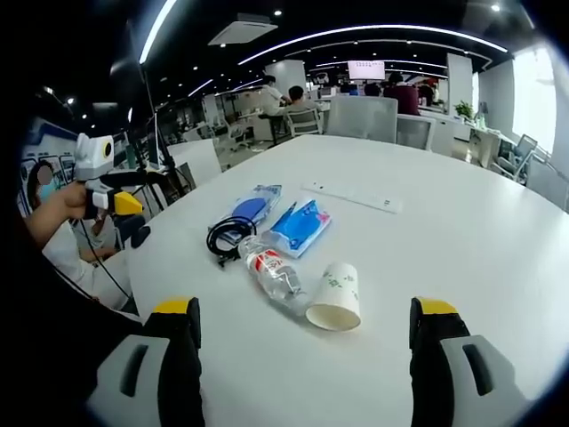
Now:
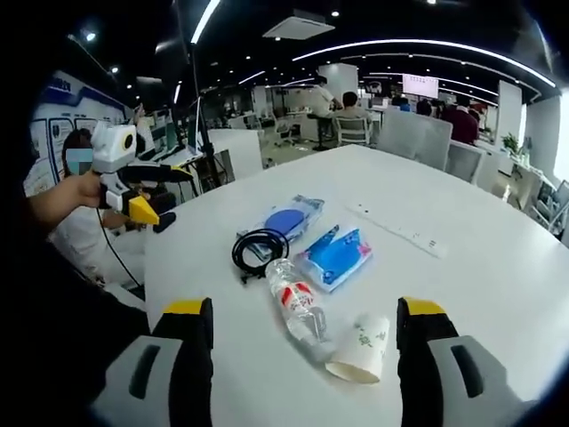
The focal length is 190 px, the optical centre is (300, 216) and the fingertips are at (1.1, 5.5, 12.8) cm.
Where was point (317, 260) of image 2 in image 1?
[281, 231]
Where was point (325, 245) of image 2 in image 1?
[287, 218]
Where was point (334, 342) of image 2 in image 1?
[308, 294]
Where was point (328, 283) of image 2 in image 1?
[295, 249]
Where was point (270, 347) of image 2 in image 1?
[251, 314]
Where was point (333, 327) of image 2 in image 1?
[306, 283]
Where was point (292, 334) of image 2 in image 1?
[272, 298]
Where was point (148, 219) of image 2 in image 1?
[134, 209]
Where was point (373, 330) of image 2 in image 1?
[341, 273]
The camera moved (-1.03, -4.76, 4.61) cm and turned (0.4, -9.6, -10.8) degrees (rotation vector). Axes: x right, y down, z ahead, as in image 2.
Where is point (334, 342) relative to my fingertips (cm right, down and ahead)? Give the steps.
In image 1: (308, 294)
Lens distortion: too large to triangulate
Depth ≈ 20.3 cm
Right of the camera ≈ 4.4 cm
Down from the camera ≈ 16.3 cm
Offset = (right, down, depth) - fingertips = (4.4, 16.3, 20.3) - (1.1, 5.5, 12.8) = (3.3, 10.8, 7.5) cm
Between the fingers? no
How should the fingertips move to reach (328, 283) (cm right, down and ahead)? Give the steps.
In image 1: (295, 249)
Lens distortion: too large to triangulate
Depth ≈ 30.4 cm
Right of the camera ≈ 4.7 cm
Down from the camera ≈ 11.2 cm
Offset = (right, down, depth) - fingertips = (4.7, 11.2, 30.4) - (1.1, 5.5, 12.8) = (3.6, 5.7, 17.6) cm
Between the fingers? no
